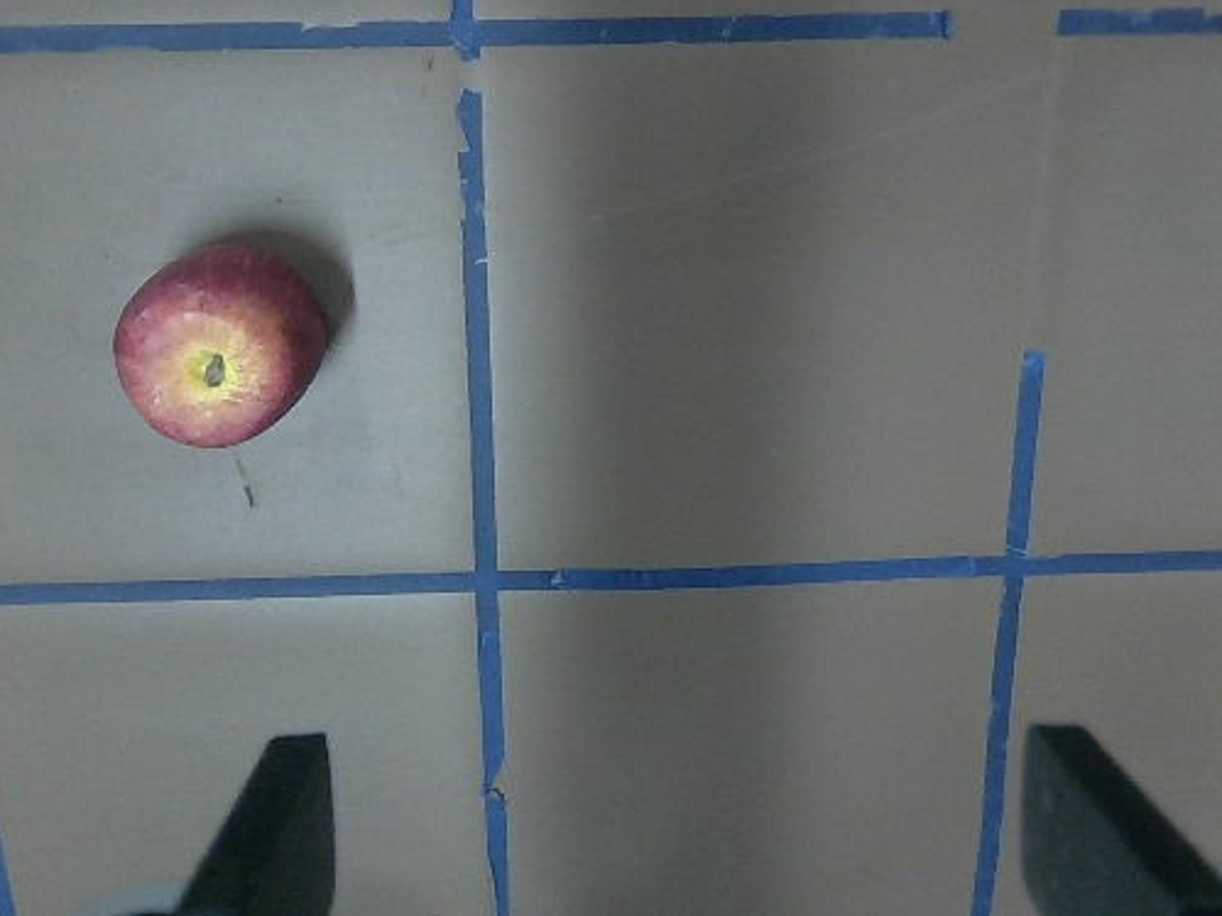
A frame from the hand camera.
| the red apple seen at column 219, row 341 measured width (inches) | 3 |
